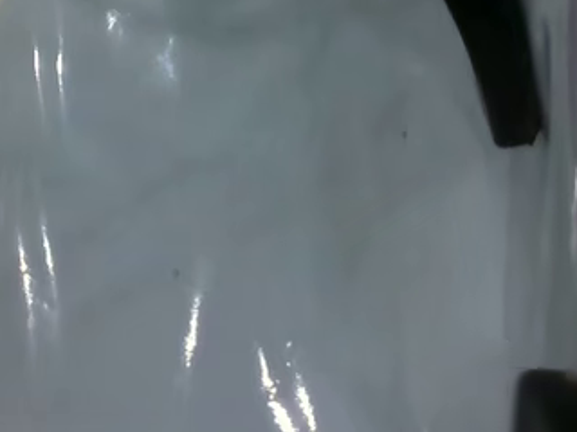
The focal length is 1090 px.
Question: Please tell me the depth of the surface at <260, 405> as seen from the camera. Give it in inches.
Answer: Maybe 10 inches.

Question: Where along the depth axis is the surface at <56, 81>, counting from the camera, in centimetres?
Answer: Depth: 27 centimetres.

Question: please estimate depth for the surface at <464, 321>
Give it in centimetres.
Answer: It's about 25 centimetres away.

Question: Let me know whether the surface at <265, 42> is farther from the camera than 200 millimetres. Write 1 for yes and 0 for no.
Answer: 1

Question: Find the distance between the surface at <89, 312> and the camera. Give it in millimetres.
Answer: It's roughly 259 millimetres from the lens.

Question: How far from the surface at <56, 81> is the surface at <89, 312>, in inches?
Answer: ~2 inches

